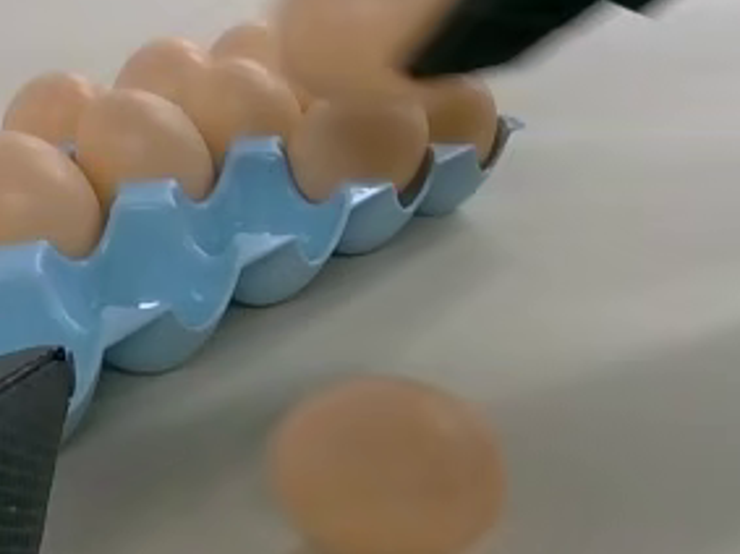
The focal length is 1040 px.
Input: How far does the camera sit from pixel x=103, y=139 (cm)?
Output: Approximately 29.0 centimetres.
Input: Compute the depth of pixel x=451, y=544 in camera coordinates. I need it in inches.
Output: Approximately 7.9 inches.
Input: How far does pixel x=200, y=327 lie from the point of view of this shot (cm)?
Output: Approximately 27.5 centimetres.
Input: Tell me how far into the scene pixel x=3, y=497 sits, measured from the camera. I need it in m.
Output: Approximately 0.082 metres.
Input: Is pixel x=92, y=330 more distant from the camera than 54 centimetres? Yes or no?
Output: No.
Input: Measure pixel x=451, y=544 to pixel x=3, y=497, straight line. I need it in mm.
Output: Approximately 132 millimetres.
